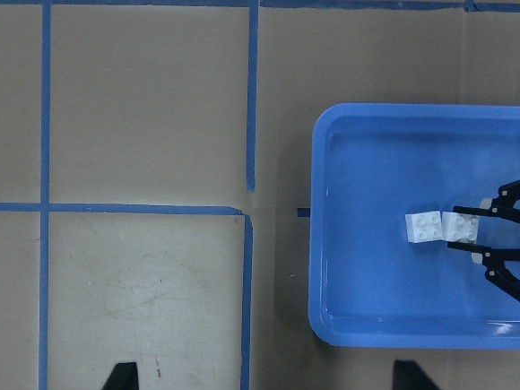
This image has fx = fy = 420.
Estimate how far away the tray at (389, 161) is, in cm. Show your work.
True span ~ 26.3 cm
Edges: (413, 347), (417, 105)
Span in pixels = sqrt((417 - 413)**2 + (347 - 105)**2) = 242 px
Depth = focal length * true span / span in pixels = 420 * 26.3 / 242 = 45.6 cm
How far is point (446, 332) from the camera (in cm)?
46.2
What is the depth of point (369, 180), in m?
0.480
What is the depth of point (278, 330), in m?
0.491
